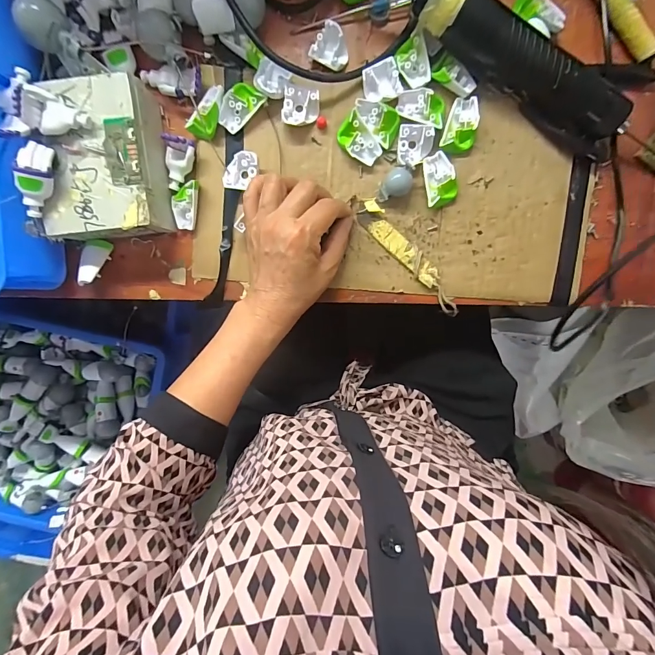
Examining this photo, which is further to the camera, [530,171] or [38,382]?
[38,382]

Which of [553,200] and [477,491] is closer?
[477,491]

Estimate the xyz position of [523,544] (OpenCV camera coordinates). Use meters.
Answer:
(0.088, 0.097, 0.164)

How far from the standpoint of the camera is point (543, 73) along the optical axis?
289mm

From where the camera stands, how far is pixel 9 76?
11.23 inches

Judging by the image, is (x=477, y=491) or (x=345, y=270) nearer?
(x=477, y=491)

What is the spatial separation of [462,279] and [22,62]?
1.365 ft

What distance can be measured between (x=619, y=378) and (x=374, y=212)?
49.3cm

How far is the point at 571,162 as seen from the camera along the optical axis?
1.085ft

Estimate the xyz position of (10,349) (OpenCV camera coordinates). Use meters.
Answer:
(-0.557, 0.038, 0.643)

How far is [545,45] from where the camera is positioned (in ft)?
0.917

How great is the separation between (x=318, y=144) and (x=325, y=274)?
0.411 ft

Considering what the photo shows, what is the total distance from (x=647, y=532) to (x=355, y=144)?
32.9 centimetres

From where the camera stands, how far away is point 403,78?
32.0cm

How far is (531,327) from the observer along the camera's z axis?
0.565m

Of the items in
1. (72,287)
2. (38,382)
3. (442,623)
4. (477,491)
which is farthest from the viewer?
(38,382)

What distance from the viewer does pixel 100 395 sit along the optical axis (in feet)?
2.074

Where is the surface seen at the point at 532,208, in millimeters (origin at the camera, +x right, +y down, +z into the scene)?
(189, -110, 337)

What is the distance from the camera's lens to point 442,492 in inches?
7.75

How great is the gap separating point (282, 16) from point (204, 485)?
0.428 metres

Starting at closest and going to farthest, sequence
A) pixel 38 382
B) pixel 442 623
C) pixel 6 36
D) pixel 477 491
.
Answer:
pixel 442 623, pixel 477 491, pixel 6 36, pixel 38 382

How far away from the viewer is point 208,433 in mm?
311

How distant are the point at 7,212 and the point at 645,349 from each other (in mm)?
784
